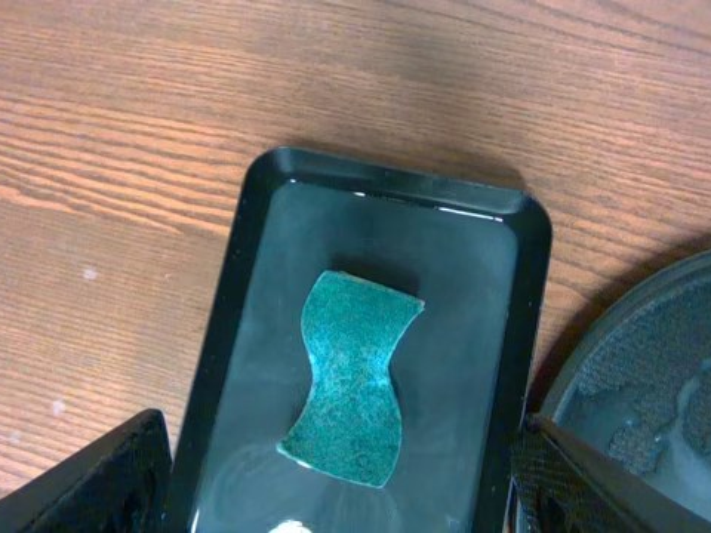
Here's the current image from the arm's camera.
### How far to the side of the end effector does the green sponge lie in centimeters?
Estimate: 0.8 cm to the right.

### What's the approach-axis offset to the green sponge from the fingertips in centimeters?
The green sponge: 15.5 cm.

